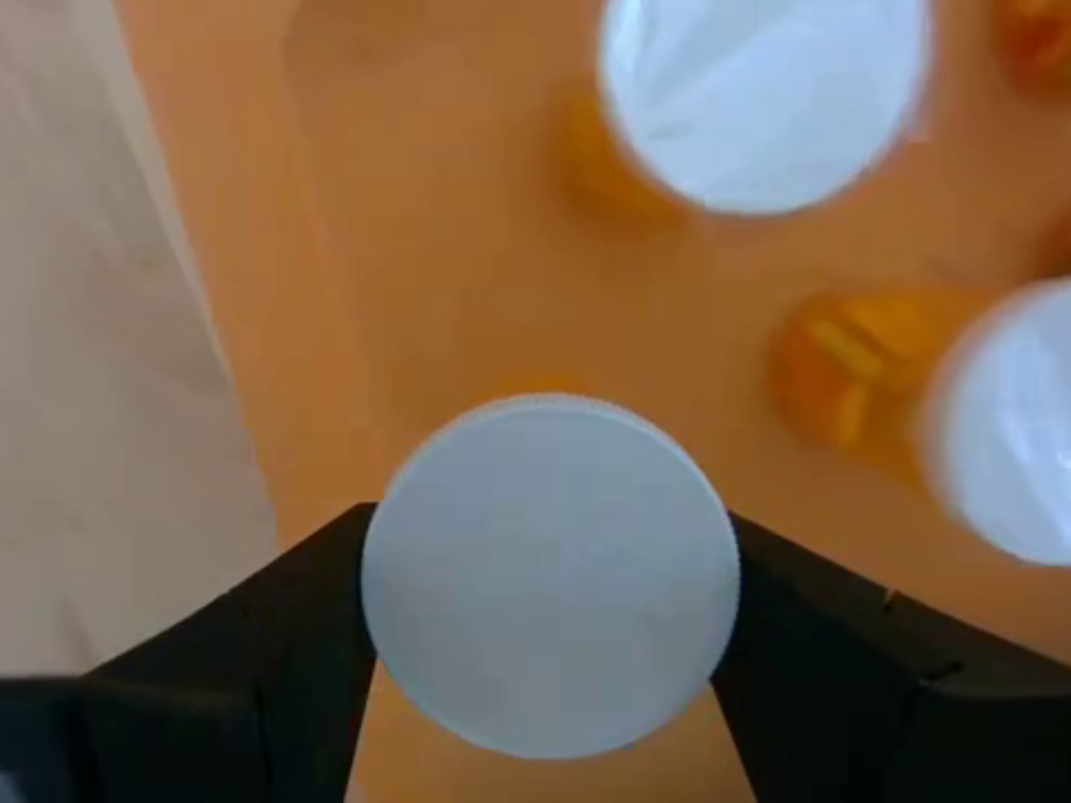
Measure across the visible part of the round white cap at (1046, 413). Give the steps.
Physical size ≈ 4.3 cm
Endpoints: (1046, 286), (1046, 563)
Size in the image = 563 − 286 = 277 px
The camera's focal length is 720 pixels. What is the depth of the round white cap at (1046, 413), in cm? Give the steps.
Distance from the camera = focal length × physical size / size in the image = 720 × 4.3 / 277 = 11.2 cm
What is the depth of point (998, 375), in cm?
10.8
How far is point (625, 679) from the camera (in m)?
0.088
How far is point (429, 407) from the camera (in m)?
0.174
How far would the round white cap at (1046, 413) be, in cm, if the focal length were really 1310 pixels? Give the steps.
Distance from the camera = focal length × physical size / size in the image = 1310 × 4.3 / 277 = 20.3 cm
